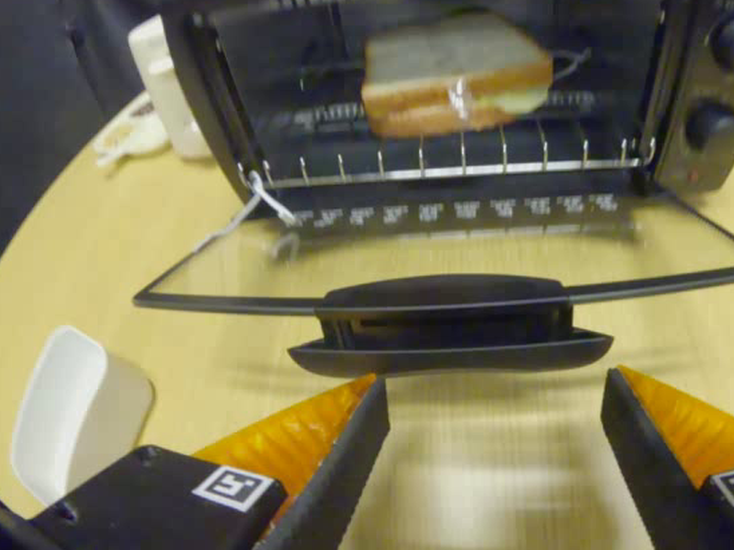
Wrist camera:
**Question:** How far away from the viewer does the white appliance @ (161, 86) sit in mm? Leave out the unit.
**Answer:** 349

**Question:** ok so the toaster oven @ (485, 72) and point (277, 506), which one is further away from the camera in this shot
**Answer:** toaster oven @ (485, 72)

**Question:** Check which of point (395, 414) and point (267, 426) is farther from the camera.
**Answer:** point (395, 414)

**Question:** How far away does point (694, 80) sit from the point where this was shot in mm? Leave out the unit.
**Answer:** 160

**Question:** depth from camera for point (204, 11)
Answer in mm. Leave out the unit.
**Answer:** 170

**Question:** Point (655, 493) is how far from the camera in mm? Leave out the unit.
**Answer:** 78

